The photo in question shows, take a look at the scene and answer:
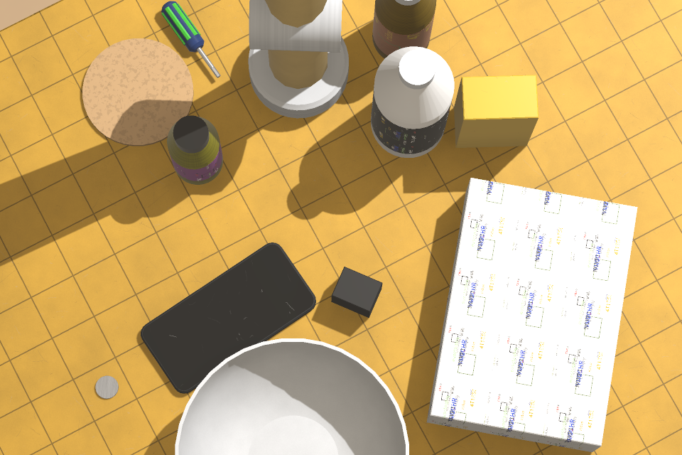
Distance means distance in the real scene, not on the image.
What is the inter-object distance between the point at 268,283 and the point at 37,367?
0.216m

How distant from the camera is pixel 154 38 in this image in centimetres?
177.3

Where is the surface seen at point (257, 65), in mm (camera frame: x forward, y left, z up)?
(1732, 74, 144)

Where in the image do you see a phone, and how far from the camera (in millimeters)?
[228,316], 1713 millimeters

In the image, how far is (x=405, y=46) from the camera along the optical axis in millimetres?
1718

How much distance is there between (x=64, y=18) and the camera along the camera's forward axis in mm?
1776

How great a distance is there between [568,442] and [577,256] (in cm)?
15.9

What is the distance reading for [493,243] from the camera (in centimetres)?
167.8

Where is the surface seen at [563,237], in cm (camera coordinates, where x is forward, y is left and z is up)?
(168.0, -19.2, -0.9)

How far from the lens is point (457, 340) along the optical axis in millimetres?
1661

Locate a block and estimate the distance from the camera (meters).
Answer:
[356,292], 1.693 meters

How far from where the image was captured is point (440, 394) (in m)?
1.651

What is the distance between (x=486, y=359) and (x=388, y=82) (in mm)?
250

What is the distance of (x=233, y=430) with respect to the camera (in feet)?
5.549

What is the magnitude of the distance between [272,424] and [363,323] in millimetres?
119

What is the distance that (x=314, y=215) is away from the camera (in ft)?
5.712

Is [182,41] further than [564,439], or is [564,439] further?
[182,41]
